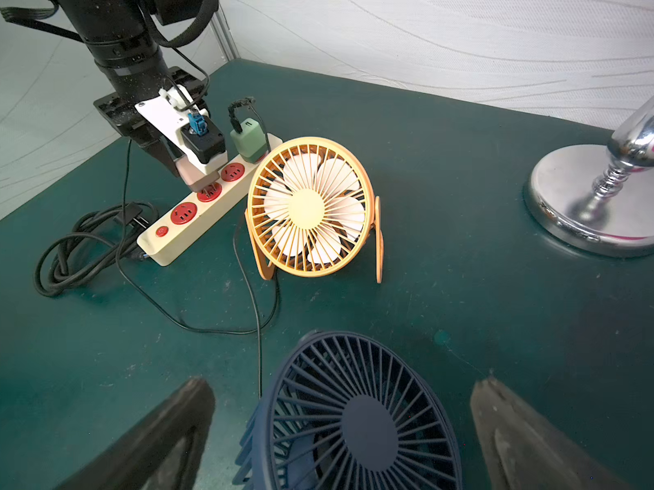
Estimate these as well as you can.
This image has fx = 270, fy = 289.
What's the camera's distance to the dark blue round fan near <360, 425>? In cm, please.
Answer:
16.6
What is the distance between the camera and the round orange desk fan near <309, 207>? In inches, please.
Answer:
11.4
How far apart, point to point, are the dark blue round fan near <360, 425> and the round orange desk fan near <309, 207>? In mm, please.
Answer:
189
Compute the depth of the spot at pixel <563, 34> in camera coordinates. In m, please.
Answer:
0.352
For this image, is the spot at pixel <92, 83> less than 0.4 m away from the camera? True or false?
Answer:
False.
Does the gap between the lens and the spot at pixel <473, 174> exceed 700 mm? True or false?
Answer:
False.
